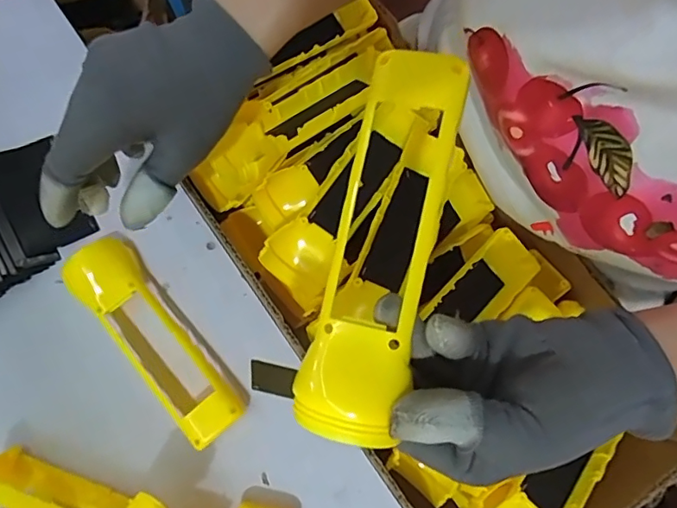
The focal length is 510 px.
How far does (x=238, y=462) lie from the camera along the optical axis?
36.1 cm

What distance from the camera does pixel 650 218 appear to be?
251mm

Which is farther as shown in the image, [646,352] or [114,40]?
[114,40]

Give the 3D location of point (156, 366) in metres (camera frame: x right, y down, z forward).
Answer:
(-0.130, 0.081, 0.369)

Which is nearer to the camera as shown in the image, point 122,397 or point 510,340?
point 510,340

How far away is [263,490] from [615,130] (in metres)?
0.309

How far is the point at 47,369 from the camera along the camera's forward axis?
0.374m

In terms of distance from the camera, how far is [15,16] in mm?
452

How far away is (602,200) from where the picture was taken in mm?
267

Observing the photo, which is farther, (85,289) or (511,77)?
(85,289)

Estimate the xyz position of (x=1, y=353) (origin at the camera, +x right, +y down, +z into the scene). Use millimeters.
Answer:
(-245, 72, 373)

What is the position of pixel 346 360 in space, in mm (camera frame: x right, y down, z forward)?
(3, 43, 209)

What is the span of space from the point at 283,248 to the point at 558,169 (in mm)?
185

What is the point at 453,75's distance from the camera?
213 millimetres

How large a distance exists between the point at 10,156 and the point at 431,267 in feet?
1.116

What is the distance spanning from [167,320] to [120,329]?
0.106ft

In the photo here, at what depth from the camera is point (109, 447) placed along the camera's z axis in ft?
1.176

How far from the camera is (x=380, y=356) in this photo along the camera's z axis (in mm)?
209

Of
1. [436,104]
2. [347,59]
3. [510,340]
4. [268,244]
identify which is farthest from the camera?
[347,59]

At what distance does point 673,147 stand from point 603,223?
0.056m

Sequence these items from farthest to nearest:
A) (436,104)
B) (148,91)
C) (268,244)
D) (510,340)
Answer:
(268,244)
(148,91)
(510,340)
(436,104)

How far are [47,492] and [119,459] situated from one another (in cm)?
5.0

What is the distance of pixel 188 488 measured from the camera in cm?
35.4
